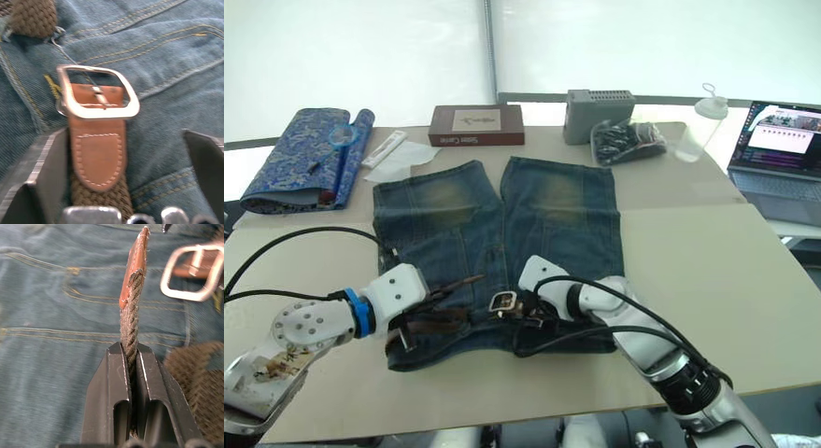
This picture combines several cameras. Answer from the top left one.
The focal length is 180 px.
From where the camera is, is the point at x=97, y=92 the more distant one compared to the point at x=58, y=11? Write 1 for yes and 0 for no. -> 0
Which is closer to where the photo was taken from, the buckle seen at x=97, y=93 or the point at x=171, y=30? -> buckle seen at x=97, y=93
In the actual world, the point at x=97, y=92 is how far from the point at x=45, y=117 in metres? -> 0.035
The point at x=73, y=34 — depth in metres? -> 0.144
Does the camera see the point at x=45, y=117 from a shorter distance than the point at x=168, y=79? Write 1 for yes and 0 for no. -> 1
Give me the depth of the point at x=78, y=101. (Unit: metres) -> 0.101
